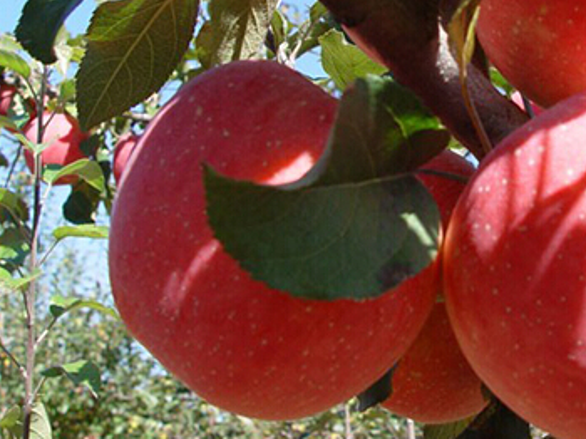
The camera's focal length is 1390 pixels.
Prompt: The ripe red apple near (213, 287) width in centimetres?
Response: about 8.1 cm

